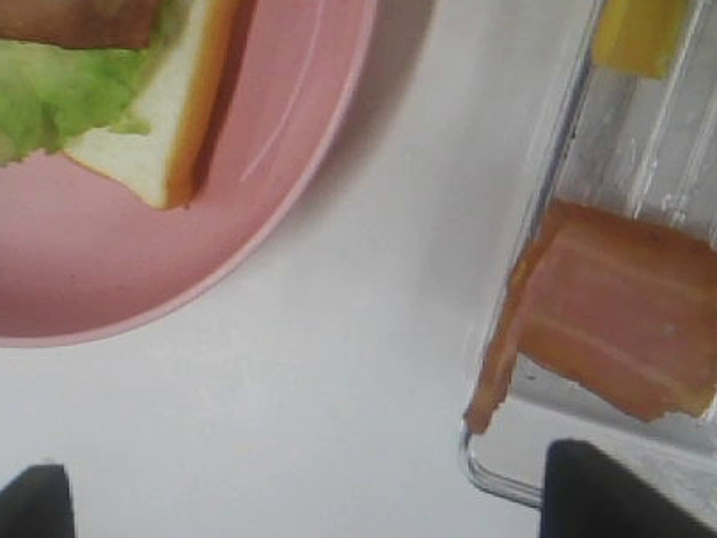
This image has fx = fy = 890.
Prompt: What's the camera's distance to the bacon strip at 618,311?
1) 9.3 inches
2) 2.9 inches
3) 1.6 inches
4) 5.1 inches
Response: 1) 9.3 inches

Prompt: Please report the distance between the lens and the spot at pixel 474,455.
1) 10.3 inches
2) 16.2 inches
Response: 1) 10.3 inches

Prompt: Camera distance of the spot at pixel 378,34?
1) 5.1 inches
2) 9.6 inches
Response: 2) 9.6 inches

Prompt: I'd like the distance from the camera to the spot at pixel 183,219.
1) 10.0 inches
2) 5.8 inches
3) 17.2 inches
4) 3.4 inches
Response: 1) 10.0 inches

Prompt: What's the distance from my viewpoint to the spot at pixel 290,107?
1) 5.0 inches
2) 9.6 inches
3) 18.5 inches
Response: 2) 9.6 inches

Prompt: If I'm looking through this camera, how far away is the spot at pixel 64,364?
1) 10.8 inches
2) 19.1 inches
Response: 1) 10.8 inches

Prompt: How far back from the lens is the spot at pixel 620,192?
1) 6.2 inches
2) 9.5 inches
3) 4.1 inches
Response: 2) 9.5 inches

